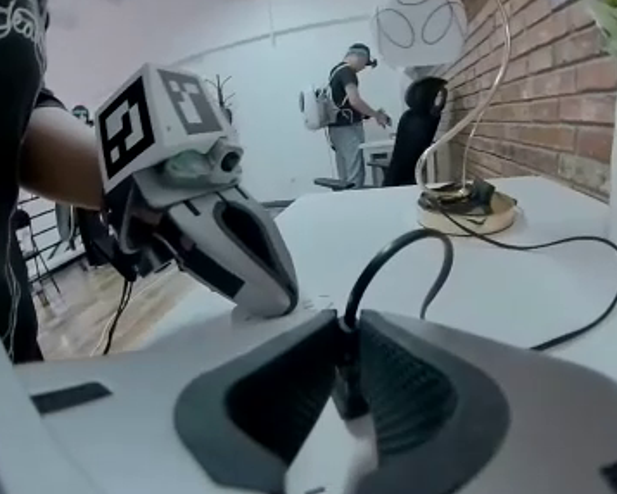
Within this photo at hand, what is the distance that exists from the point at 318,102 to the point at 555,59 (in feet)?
6.68

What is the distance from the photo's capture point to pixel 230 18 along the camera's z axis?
2.42 meters

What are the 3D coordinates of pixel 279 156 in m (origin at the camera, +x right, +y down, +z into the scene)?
(-0.388, -1.117, 3.135)

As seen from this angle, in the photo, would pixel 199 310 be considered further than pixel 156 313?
No

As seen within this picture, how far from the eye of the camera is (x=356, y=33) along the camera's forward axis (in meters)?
2.22

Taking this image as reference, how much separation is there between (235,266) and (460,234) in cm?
28.6

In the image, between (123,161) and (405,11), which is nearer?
(123,161)

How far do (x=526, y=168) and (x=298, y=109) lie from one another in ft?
9.12

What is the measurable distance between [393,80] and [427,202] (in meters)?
2.67

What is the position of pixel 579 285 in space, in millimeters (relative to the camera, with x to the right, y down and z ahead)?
(243, 52, 171)

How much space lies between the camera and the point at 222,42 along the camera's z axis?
2.60 meters

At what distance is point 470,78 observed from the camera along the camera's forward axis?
31.55 inches

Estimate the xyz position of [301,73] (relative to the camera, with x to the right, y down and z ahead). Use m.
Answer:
(-0.131, -1.983, 2.589)

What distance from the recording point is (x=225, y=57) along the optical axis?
269.6cm

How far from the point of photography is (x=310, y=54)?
245.7cm

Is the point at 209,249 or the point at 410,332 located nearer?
the point at 410,332

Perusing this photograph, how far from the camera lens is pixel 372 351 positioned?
0.336 feet

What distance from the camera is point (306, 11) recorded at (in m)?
2.21

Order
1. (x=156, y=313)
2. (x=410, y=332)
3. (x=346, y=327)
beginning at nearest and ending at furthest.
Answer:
(x=410, y=332) < (x=346, y=327) < (x=156, y=313)

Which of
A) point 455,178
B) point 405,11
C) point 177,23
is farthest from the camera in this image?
point 177,23

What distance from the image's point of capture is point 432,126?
114.3 centimetres

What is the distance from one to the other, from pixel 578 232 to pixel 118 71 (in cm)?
515.7

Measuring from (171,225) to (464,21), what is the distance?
38.1 centimetres
